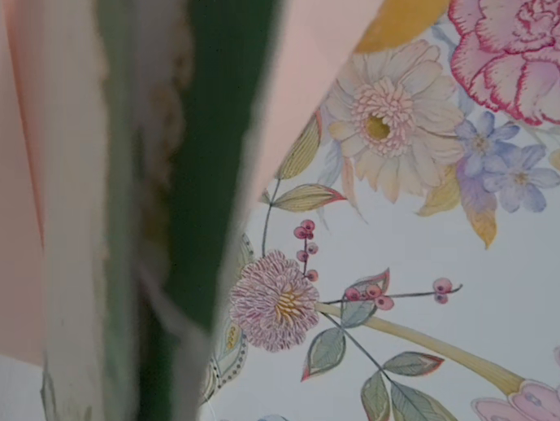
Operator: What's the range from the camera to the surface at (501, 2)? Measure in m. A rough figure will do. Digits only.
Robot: 0.51
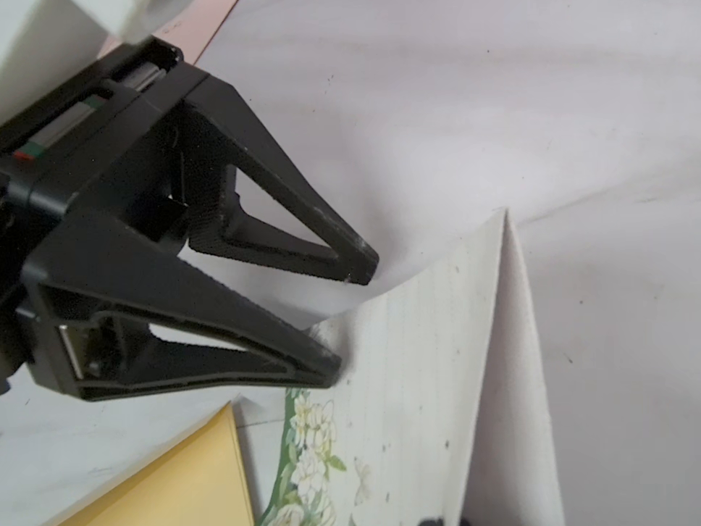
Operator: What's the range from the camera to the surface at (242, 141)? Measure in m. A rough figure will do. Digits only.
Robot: 0.16
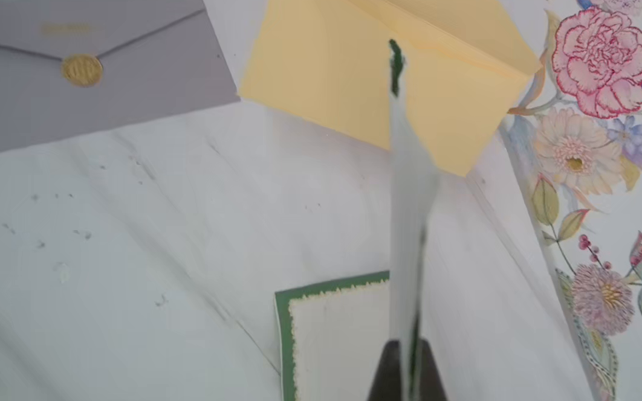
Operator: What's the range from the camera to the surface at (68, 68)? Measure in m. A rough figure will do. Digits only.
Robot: 0.34
